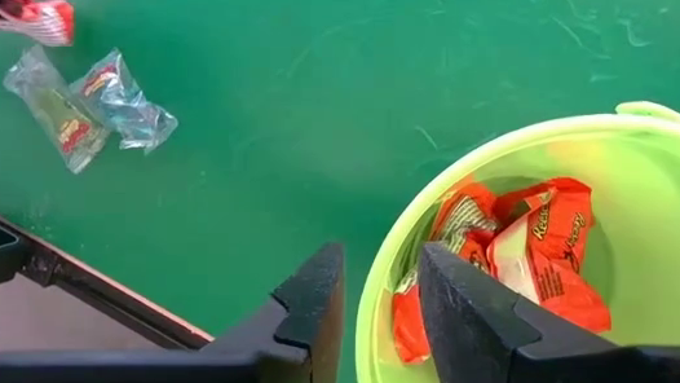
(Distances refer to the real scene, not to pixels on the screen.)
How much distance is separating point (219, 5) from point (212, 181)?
0.106m

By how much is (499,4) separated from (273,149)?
152mm

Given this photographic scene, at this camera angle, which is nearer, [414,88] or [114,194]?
[414,88]

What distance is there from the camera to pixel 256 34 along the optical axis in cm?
25.3

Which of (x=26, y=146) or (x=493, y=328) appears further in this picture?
(x=26, y=146)

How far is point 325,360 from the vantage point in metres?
0.072

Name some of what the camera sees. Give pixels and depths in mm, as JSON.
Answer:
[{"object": "lime-green cup", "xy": [663, 185], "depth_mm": 154}]

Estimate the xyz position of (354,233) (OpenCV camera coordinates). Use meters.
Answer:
(0.009, 0.025, 0.251)

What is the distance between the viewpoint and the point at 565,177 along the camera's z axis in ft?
0.650

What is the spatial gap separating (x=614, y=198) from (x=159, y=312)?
273 mm

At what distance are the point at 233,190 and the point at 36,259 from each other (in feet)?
0.487

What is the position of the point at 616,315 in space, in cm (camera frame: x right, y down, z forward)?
(15.0, 6.7, 22.2)

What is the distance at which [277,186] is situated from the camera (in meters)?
0.258

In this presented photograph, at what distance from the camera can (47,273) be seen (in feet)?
0.946

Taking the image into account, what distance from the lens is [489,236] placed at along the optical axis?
0.205m

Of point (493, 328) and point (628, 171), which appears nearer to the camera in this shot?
point (493, 328)

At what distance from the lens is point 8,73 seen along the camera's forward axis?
284 millimetres

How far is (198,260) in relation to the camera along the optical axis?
0.886 ft
